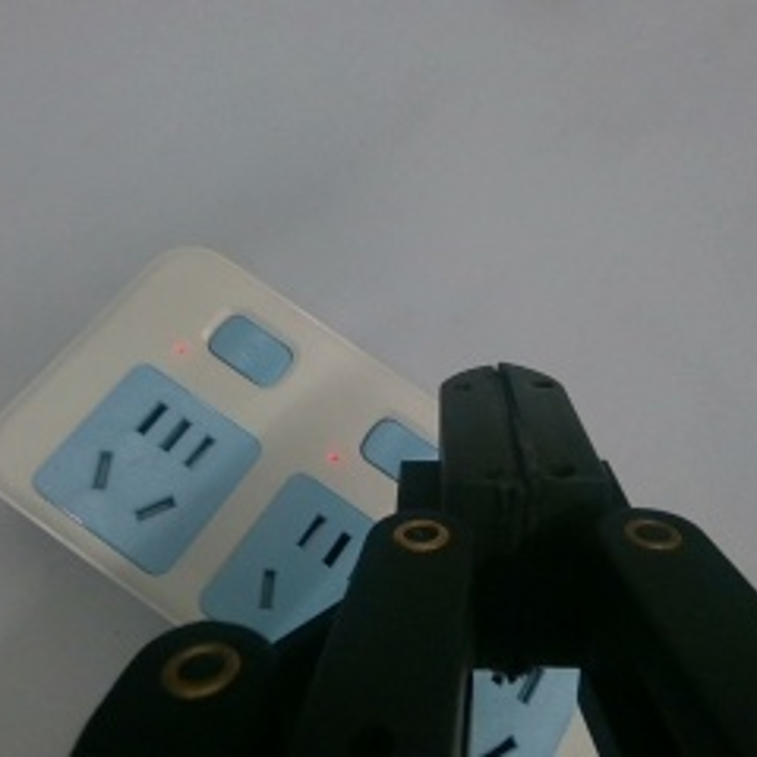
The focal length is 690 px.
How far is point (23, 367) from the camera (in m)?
0.175
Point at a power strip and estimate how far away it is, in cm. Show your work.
Position in the image: (203, 446)
Opposite edges: (118, 580), (301, 312)
Span in the image = sqrt((301 - 118)^2 + (580 - 312)^2) = 325 px
True span ≈ 6.9 cm
Distance from the camera = focal length * true span / span in the image = 690 * 6.9 / 325 = 14.6 cm
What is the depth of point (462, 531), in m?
0.070
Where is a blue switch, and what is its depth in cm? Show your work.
Position in the image: (247, 348)
Opposite edges: (217, 326), (282, 372)
Span in the image = sqrt((282 - 217)^2 + (372 - 326)^2) = 80 px
True span ≈ 1.8 cm
Distance from the camera = focal length * true span / span in the image = 690 * 1.8 / 80 = 15.5 cm
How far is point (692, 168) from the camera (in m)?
0.235
